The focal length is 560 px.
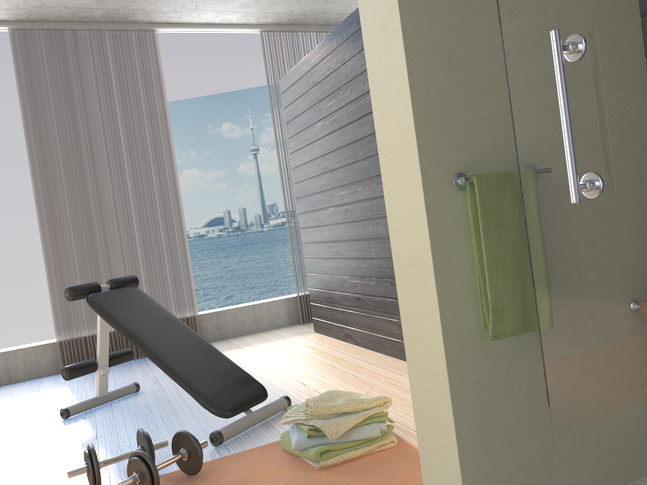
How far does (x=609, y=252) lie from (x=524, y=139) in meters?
0.28

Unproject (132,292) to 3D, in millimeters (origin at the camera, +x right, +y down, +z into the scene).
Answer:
(-1098, 289, 3220)

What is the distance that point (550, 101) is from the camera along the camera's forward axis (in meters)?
1.04

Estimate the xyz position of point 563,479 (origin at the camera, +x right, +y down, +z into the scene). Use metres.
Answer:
(0.49, 0.48, 1.15)

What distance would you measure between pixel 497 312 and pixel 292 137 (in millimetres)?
3413

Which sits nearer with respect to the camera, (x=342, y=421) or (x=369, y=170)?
(x=342, y=421)

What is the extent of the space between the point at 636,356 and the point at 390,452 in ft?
4.41

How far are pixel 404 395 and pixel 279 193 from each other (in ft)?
105

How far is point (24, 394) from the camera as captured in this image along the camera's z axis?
12.9 ft

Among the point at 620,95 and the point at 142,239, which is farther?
the point at 142,239

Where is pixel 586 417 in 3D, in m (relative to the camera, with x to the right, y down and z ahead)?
(0.50, 0.33, 1.07)

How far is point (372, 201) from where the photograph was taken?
11.5 ft

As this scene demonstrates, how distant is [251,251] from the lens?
34.7m

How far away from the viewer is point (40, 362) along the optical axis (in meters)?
4.42

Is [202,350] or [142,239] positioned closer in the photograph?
[202,350]

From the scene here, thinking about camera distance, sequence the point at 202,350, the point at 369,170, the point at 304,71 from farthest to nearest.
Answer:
1. the point at 304,71
2. the point at 369,170
3. the point at 202,350

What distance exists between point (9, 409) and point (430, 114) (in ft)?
11.2

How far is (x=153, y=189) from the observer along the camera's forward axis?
4.74 metres

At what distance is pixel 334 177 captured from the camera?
396 cm

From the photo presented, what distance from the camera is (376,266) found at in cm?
356

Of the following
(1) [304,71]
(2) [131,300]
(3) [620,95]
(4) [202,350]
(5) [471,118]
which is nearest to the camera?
(3) [620,95]

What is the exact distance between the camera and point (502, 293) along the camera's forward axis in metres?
1.42

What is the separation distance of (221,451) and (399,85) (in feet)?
5.60
